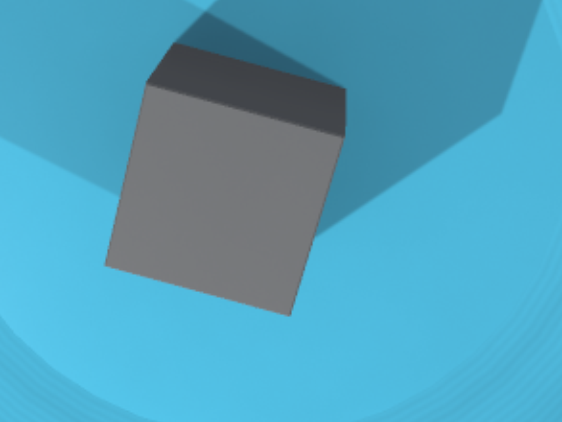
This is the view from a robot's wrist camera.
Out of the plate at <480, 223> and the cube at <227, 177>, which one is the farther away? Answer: the plate
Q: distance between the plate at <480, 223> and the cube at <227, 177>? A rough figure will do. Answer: 7cm
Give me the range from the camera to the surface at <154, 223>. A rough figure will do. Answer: 25cm
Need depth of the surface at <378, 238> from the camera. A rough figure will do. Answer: 30cm
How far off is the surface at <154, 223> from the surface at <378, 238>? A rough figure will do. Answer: 7cm
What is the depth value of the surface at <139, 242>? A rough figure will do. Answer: 26cm
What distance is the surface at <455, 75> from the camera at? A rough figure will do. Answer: 28cm
